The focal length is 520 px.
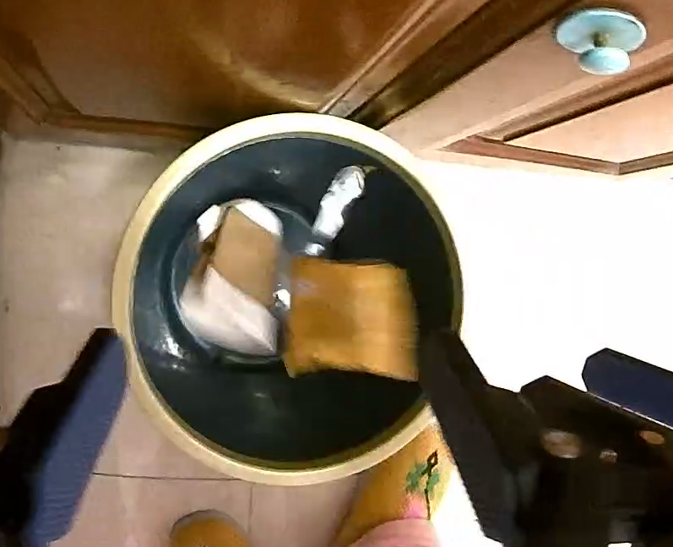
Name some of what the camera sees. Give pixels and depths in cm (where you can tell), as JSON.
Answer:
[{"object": "round bin", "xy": [137, 310]}, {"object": "silvery foil scrap", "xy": [339, 200], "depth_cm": 43.8}, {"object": "orange snack wrapper", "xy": [352, 319]}, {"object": "blue cabinet knob", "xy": [601, 40], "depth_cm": 16.9}]

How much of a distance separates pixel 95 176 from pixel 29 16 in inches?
11.88

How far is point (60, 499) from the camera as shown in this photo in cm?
7.7

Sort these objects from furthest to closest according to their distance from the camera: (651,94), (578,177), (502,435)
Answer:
(578,177) → (651,94) → (502,435)

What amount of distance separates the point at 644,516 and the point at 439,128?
0.303 m

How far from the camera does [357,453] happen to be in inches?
13.11

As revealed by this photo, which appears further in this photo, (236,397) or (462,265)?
(236,397)

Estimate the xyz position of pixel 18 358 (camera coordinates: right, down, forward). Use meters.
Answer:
(-0.323, 0.098, 0.462)

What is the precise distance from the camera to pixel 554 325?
26.12 inches

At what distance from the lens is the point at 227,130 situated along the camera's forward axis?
0.301 m

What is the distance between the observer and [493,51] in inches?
8.33

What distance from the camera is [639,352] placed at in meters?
0.723

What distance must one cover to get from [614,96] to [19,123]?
1.568ft

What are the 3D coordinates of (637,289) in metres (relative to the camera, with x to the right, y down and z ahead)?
(0.473, 0.039, 0.718)

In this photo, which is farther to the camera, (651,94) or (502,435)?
(651,94)

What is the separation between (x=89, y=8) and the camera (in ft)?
0.626

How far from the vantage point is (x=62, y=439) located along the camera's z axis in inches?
3.16

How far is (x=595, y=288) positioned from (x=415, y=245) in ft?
1.389
